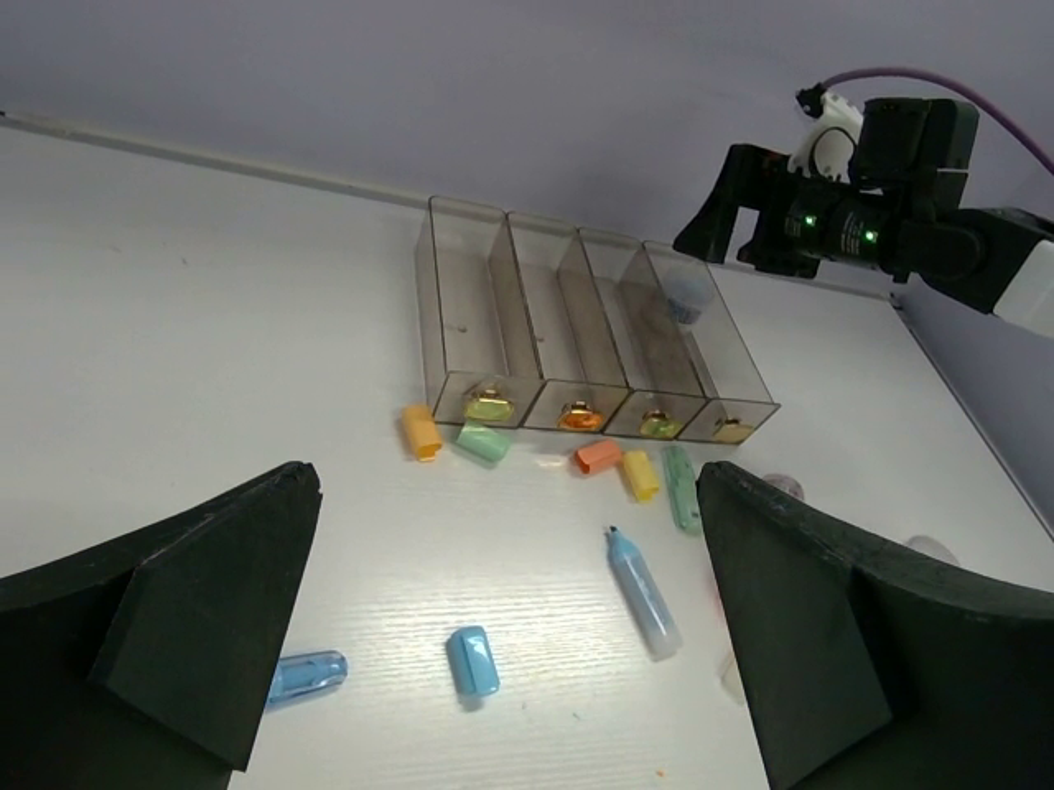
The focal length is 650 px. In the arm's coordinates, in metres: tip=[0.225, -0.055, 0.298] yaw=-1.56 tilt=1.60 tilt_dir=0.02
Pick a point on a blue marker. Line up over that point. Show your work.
Blue marker: pixel (646, 601)
Going straight down, the gripper lands at: (346, 758)
Error right in the picture ≈ 0.197 m
Error up in the picture ≈ 0.117 m
Picture right, in the arm's axes = (cos(yaw), sin(yaw)) = (cos(-1.56), sin(-1.56)) = (0.011, -1.000)
Picture up, in the arm's axes = (-sin(yaw), cos(yaw)) = (1.000, 0.011)
Move = error right × picture right + error up × picture up = 0.197 × (0.011, -1.000) + 0.117 × (1.000, 0.011) = (0.119, -0.196) m
Target = tip + move = (0.225, -0.055) + (0.119, -0.196) = (0.344, -0.251) m
Distance to move = √(0.119² + (-0.196)²) = 0.229 m
Already lined up (within 0.02 m)? 0.229 ≥ 0.02, so no
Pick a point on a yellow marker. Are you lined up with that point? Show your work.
Yellow marker: pixel (422, 435)
Going straight down, the gripper lands at: (346, 758)
Error right in the picture ≈ 0.015 m
Error up in the picture ≈ 0.221 m
Picture right, in the arm's axes = (cos(yaw), sin(yaw)) = (cos(-1.56), sin(-1.56)) = (0.011, -1.000)
Picture up, in the arm's axes = (-sin(yaw), cos(yaw)) = (1.000, 0.011)
Move = error right × picture right + error up × picture up = 0.015 × (0.011, -1.000) + 0.221 × (1.000, 0.011) = (0.221, -0.013) m
Target = tip + move = (0.225, -0.055) + (0.221, -0.013) = (0.446, -0.068) m
Distance to move = √(0.221² + (-0.013)²) = 0.221 m
Lined up (within 0.02 m)? 0.221 ≥ 0.02, so no
